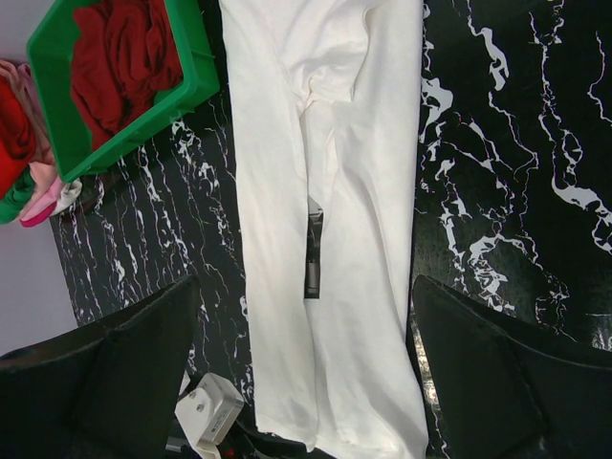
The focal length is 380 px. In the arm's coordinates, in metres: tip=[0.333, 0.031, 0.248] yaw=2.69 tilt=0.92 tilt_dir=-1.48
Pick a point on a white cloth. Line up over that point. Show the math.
White cloth: pixel (323, 71)
Going straight down, the gripper lands at: (453, 228)
Gap right in the picture ≈ -0.131 m
Gap up in the picture ≈ 0.159 m
Picture right, in the arm's axes = (cos(yaw), sin(yaw)) = (cos(2.69), sin(2.69)) = (-0.900, 0.436)
Picture up, in the arm's axes = (-sin(yaw), cos(yaw)) = (-0.436, -0.900)
Move = gap right * picture right + gap up * picture up = -0.131 * (-0.900, 0.436) + 0.159 * (-0.436, -0.900) = (0.049, -0.200) m
New position = tip + move = (0.333, 0.031) + (0.049, -0.200) = (0.382, -0.169) m
Distance to move = sqrt(0.049^2 + (-0.200)^2) = 0.206 m
Already lined up (within 0.02 m)? 0.206 >= 0.02, so no
